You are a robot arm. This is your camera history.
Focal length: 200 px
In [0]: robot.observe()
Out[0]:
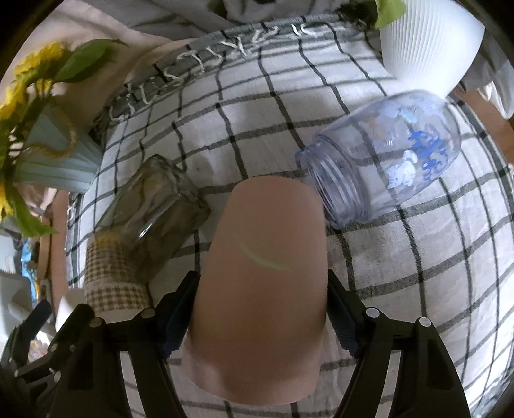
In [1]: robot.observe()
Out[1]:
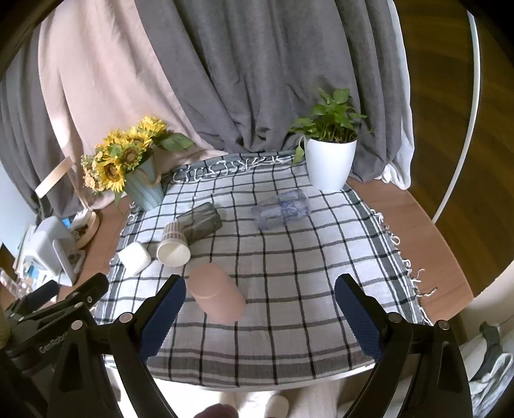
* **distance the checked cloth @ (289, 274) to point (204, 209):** 0.240 m
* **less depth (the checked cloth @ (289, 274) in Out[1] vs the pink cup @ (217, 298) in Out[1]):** the pink cup
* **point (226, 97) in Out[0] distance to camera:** 0.202 m
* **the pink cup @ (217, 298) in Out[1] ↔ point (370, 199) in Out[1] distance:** 0.458 m
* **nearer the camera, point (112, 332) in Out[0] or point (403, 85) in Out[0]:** point (112, 332) in Out[0]
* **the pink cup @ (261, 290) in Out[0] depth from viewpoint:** 0.075 m
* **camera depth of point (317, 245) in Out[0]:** 0.089 m
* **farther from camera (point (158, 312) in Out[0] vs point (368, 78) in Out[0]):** point (368, 78) in Out[0]
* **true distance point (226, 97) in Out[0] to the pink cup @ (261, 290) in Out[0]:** 0.221 m
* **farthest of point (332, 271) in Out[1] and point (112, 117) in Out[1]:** point (112, 117) in Out[1]
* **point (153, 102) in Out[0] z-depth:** 0.250 m
